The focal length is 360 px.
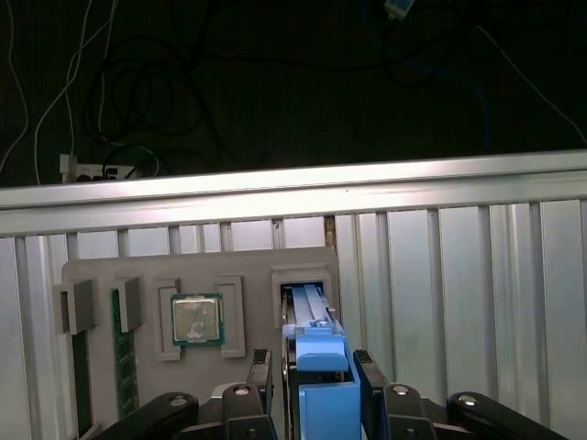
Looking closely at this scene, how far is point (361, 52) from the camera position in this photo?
108.9 cm

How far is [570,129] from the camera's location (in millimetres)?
1109

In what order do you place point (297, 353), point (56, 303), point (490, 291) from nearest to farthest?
point (297, 353) → point (56, 303) → point (490, 291)

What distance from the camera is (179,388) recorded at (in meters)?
0.274

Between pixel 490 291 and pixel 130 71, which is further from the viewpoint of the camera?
pixel 130 71

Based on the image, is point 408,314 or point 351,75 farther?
point 351,75

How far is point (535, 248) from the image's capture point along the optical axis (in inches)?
11.01

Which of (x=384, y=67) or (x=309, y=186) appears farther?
(x=384, y=67)

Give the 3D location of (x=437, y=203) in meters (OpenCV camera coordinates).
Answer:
(0.111, -0.016, 0.279)

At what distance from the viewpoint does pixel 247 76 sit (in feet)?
3.583

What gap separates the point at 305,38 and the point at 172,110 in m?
0.457

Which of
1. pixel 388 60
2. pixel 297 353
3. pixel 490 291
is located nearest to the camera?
pixel 297 353

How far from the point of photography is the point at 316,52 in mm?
1089

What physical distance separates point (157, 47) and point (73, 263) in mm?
1032

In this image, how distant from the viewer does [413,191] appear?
0.915ft

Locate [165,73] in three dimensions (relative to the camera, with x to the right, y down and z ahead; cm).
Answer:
(-38.9, -46.0, 109.6)

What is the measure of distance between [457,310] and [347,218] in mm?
112

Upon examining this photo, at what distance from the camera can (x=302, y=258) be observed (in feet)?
0.885

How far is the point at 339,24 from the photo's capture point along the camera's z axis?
1086 mm

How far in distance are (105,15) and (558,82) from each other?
140.4cm

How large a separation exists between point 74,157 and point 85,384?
1.030m

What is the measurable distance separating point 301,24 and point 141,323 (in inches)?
42.10

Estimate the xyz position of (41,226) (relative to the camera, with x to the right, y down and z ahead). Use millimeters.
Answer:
(-195, 2, 278)
